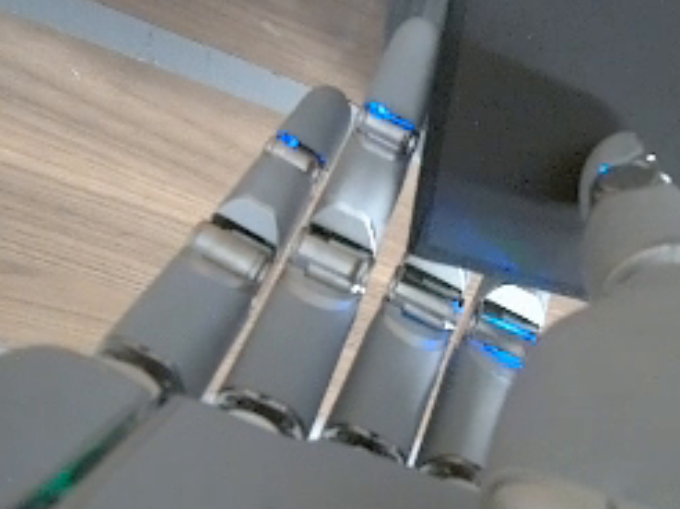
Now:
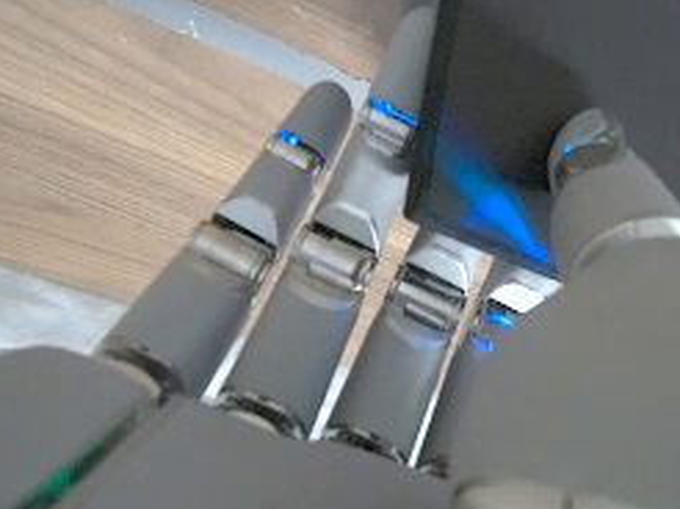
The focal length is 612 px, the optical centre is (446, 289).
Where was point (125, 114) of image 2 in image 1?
[84, 158]
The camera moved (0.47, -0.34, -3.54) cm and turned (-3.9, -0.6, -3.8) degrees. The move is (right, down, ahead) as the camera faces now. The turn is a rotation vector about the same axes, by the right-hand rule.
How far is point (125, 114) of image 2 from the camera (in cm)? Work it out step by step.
In image 1: (84, 158)
Lens distortion: small, but non-square pixels can throw off triangulation
Depth by eye ≈ 33.6 cm
